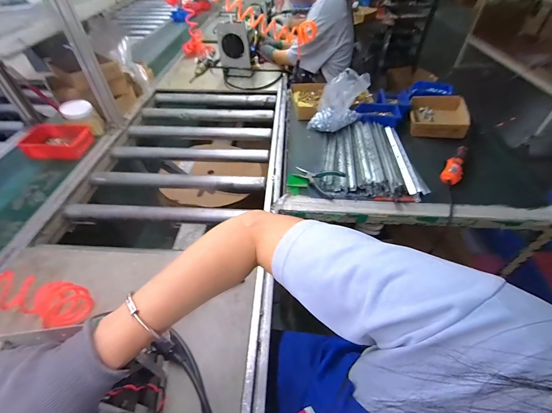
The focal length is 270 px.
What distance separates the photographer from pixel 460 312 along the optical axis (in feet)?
0.54

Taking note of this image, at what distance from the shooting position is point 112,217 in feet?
2.53

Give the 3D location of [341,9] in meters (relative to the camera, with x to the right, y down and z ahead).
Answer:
(0.295, -0.888, 1.215)

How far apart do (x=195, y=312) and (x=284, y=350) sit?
0.20m

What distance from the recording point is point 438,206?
735mm

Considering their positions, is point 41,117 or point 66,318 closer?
point 66,318

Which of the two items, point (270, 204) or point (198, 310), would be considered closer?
point (198, 310)

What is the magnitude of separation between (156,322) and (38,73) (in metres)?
1.83

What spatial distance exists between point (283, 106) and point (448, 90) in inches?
26.28

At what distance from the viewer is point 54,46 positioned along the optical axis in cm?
122.7

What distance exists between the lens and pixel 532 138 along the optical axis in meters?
2.12

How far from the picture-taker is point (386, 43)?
2.19m

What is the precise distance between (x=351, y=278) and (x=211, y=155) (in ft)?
2.97

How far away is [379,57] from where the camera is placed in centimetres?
235.6

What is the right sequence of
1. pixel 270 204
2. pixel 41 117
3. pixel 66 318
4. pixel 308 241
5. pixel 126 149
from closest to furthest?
pixel 308 241 → pixel 66 318 → pixel 270 204 → pixel 126 149 → pixel 41 117

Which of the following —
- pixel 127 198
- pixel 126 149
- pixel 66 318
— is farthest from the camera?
pixel 127 198

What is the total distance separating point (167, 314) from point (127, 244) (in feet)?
4.23

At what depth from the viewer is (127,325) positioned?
252mm

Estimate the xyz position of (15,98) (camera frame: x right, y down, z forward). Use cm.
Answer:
(-96.4, -39.9, 100.0)

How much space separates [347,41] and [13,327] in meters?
1.54

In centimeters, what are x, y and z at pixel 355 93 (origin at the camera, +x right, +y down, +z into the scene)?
(27.6, -39.2, 93.7)

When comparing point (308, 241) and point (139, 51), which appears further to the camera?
point (139, 51)

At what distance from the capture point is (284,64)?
1467mm
